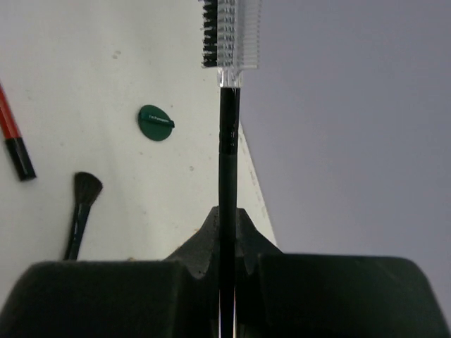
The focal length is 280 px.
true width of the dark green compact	5.2 cm
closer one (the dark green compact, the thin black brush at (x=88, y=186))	the thin black brush
